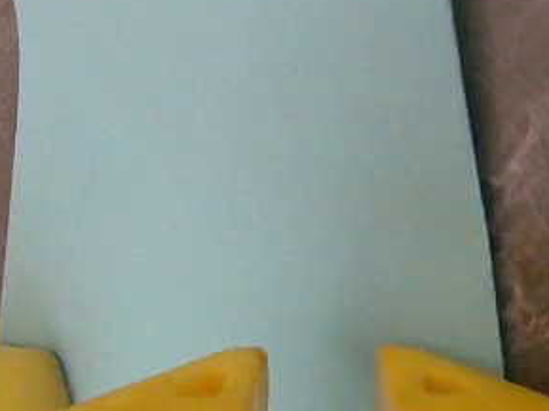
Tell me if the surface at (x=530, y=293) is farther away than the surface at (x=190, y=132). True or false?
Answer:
false
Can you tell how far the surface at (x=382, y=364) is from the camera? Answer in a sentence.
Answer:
It's about 87 mm away.
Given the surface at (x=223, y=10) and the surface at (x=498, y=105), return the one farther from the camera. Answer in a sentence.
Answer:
My answer is the surface at (x=223, y=10).
